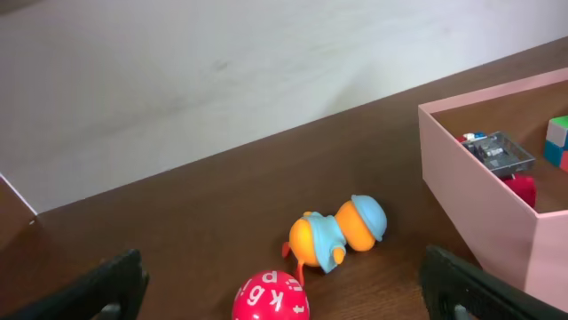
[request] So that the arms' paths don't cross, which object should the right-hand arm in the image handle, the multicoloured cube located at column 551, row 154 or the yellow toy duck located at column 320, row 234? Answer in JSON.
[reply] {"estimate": "the multicoloured cube"}
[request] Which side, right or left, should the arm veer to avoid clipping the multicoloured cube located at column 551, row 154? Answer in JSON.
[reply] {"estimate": "left"}
